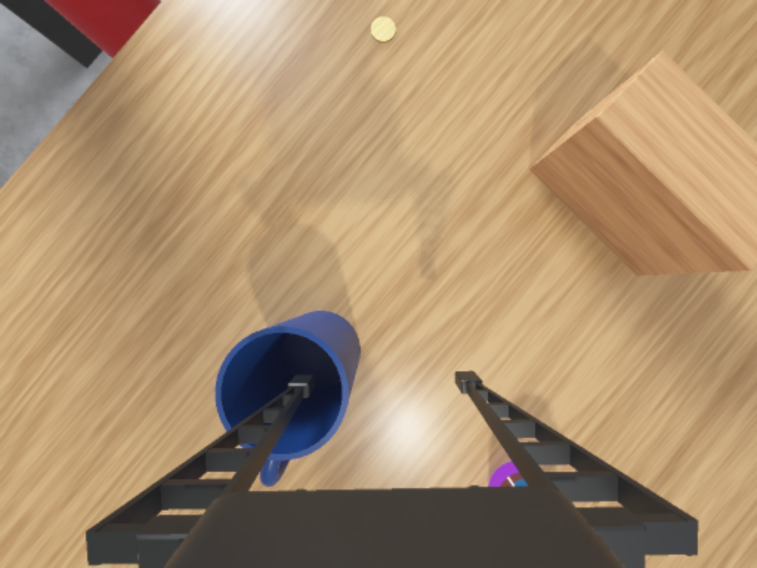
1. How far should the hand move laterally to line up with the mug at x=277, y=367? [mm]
80 millimetres left
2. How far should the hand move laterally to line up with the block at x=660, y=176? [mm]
158 millimetres right
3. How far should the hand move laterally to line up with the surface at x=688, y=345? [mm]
253 millimetres right
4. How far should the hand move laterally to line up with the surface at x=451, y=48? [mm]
57 millimetres right
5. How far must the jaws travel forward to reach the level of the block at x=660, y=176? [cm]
2.0 centimetres
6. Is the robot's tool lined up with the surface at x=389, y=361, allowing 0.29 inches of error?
no
